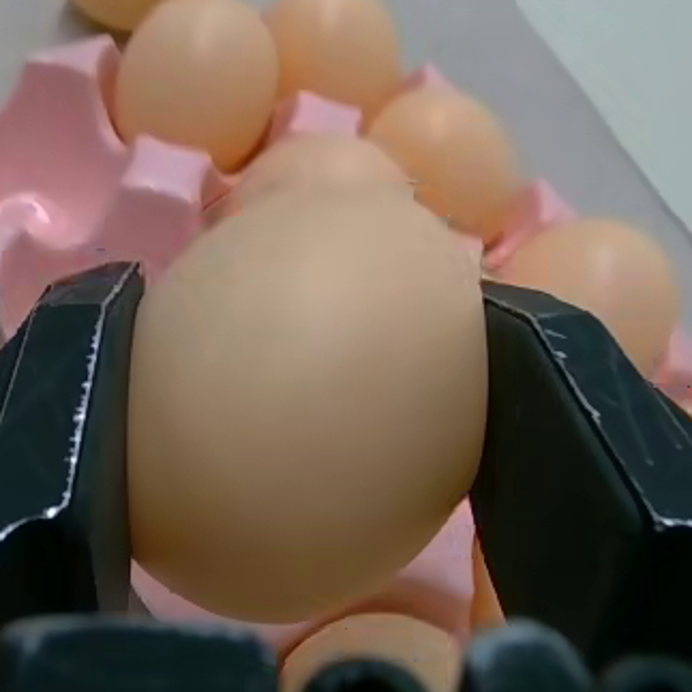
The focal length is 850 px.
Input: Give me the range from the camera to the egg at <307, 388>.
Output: Roughly 77 mm.
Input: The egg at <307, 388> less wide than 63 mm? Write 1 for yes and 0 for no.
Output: 1
